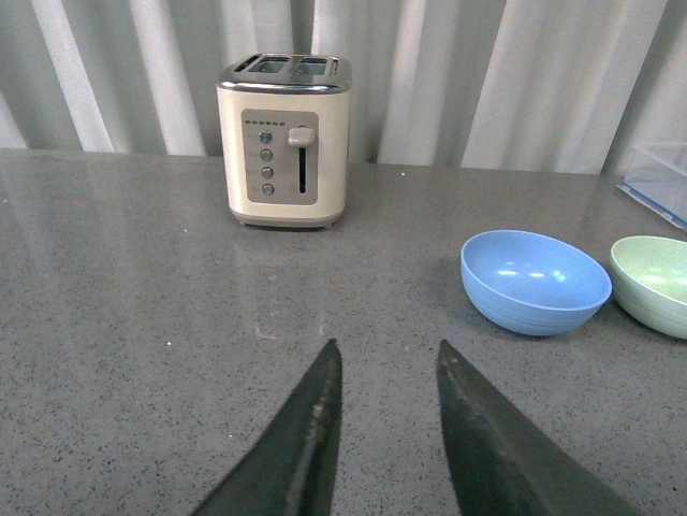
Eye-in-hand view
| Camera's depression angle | 31° |
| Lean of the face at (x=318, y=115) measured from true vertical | 1° |
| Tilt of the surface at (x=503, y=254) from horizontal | 67° |
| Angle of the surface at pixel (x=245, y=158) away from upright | 2° |
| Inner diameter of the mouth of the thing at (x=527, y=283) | 12.8 centimeters |
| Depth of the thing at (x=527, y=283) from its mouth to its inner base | 4.7 centimeters |
